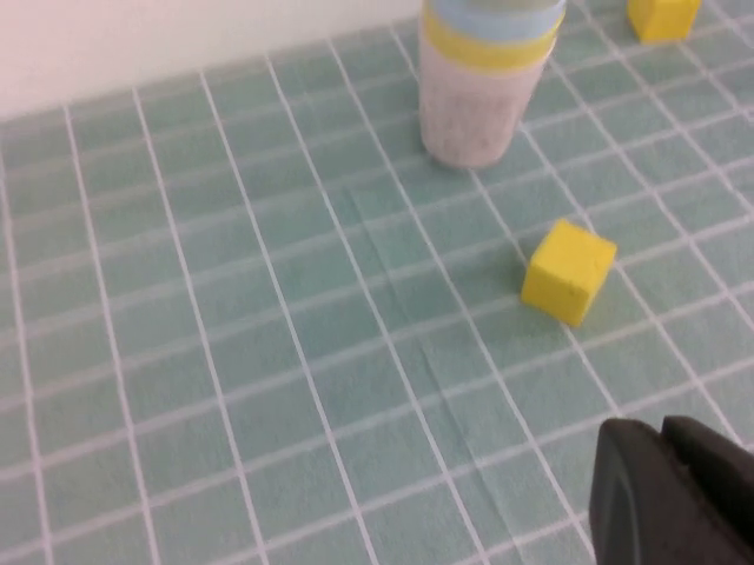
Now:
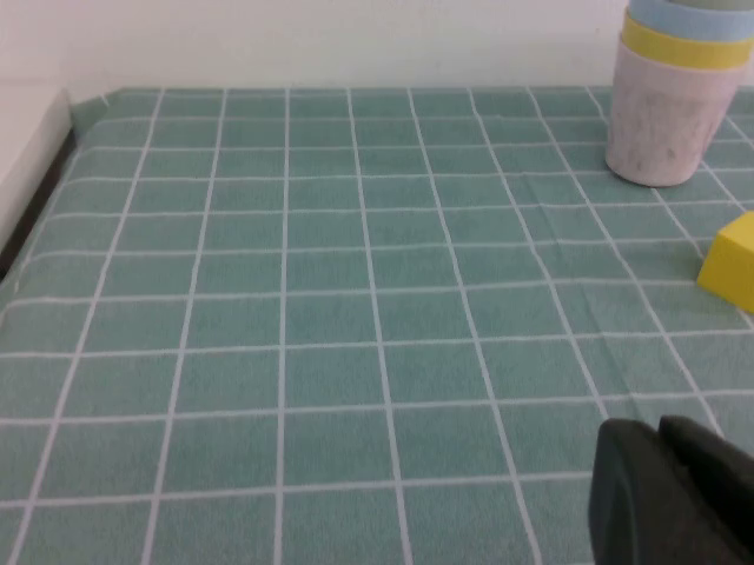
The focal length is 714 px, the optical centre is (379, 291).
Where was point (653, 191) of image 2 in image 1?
[471, 173]
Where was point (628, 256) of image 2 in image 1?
[456, 277]
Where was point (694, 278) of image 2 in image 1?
[518, 292]
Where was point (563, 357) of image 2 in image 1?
[412, 432]
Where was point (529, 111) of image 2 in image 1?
[336, 78]
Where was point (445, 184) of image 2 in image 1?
[266, 216]
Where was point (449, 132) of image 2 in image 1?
[257, 133]
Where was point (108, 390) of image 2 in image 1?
out of view
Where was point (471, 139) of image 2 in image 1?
[283, 139]
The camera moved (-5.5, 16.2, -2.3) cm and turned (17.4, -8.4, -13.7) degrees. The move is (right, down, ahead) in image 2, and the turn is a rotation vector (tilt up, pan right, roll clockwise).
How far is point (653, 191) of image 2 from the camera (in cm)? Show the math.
In image 1: (471, 173)
Lens distortion: small
With the camera's turn undone = (471, 173) rotated by (-17.4, 8.4, 13.7) degrees = (580, 429)
Shift in y = 429 - 191 = 238 px
Pixels from centre = 429 - 291 = 138 px
Depth = (focal length * move down - pixels from centre * move ahead) / shift = (714 * 16.2 - 138 * (-2.3)) / 238 = (11566.8 - (-317.4)) / 238 = 11884.2 / 238 = 49.9 cm
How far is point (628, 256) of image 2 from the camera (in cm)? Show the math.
In image 1: (456, 277)
Lens distortion: small
With the camera's turn undone = (456, 277) rotated by (-17.4, 8.4, 13.7) degrees = (544, 534)
Shift in y = 534 - 256 = 278 px
Pixels from centre = 534 - 291 = 243 px
Depth = (focal length * move down - pixels from centre * move ahead) / shift = (714 * 16.2 - 243 * (-2.3)) / 278 = (11566.8 - (-558.9)) / 278 = 12125.7 / 278 = 43.6 cm
